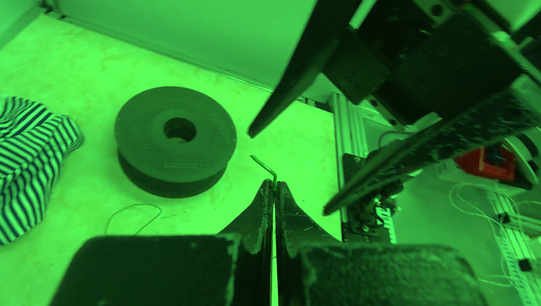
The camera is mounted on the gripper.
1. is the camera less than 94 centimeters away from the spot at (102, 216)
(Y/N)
Y.
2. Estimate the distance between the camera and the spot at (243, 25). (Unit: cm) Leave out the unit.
65.5
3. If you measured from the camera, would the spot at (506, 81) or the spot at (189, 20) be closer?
spot at (506, 81)
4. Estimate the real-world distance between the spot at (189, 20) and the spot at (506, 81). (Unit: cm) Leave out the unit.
67.5
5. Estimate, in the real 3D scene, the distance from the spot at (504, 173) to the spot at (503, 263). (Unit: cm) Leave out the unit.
22.2
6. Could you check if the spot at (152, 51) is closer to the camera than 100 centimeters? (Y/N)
Y.
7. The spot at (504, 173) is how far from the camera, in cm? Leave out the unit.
69.8
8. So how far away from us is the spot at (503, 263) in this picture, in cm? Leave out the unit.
67.6
